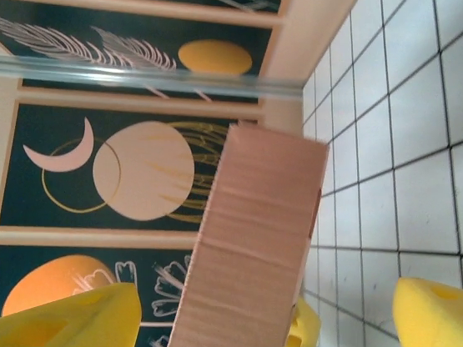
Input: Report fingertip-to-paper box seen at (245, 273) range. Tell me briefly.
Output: I estimate 29 mm.
